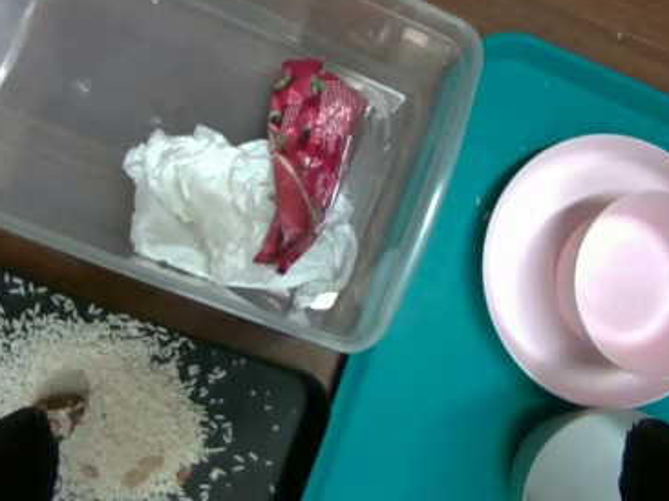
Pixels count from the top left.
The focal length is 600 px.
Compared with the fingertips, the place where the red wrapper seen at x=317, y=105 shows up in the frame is higher.
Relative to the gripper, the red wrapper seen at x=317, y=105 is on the left.
